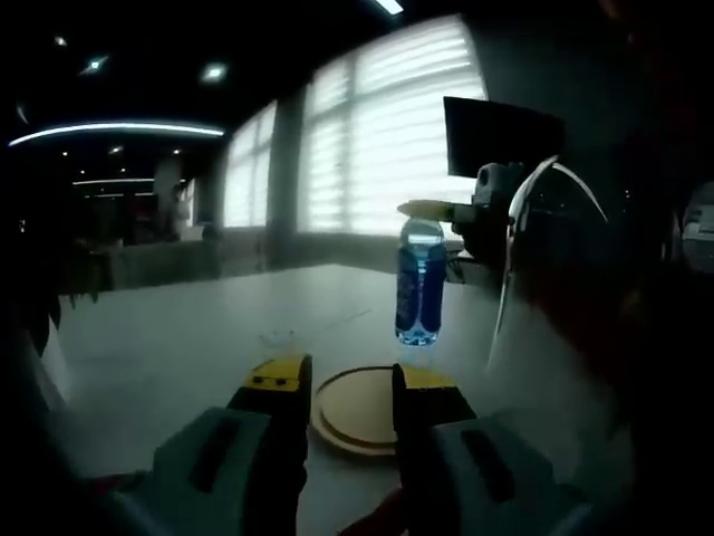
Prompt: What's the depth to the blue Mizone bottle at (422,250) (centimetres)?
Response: Approximately 29.6 centimetres.

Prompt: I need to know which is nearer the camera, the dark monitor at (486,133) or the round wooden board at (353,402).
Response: The round wooden board.

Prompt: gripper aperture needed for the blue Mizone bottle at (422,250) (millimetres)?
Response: Approximately 62 millimetres.

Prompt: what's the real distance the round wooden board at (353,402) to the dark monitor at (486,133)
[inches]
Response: Approximately 41.3 inches.

